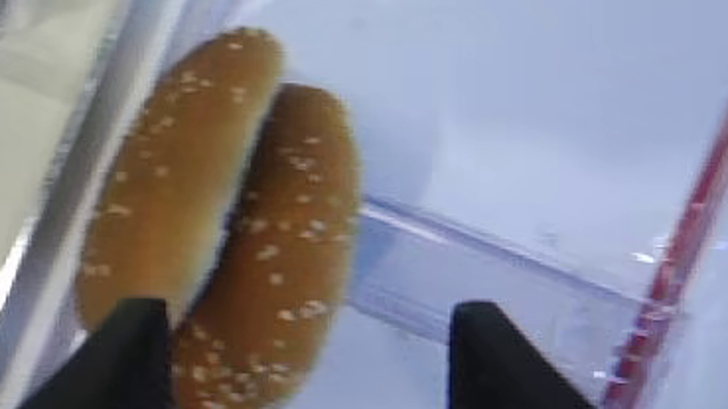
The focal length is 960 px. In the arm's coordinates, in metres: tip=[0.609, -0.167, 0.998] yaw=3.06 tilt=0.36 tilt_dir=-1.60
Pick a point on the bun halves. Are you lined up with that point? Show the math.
Bun halves: at (227, 255)
Where the gripper would land: (314, 248)
Offset right in the picture ≈ -0.021 m
Offset up in the picture ≈ -0.003 m
Picture right, in the arm's axes = (cos(yaw), sin(yaw)) = (cos(3.06), sin(3.06)) = (-0.997, 0.082)
Picture up, in the arm's axes = (-sin(yaw), cos(yaw)) = (-0.082, -0.997)
Move = offset right × picture right + offset up × picture up = -0.021 × (-0.997, 0.082) + (-0.003) × (-0.082, -0.997) = (0.021, 0.001) m
New position = tip + move = (0.609, -0.167) + (0.021, 0.001) = (0.630, -0.166) m
Distance to move = √(0.021² + 0.001²) = 0.021 m
Lined up (within 0.02 m)? 0.021 ≥ 0.02, so no
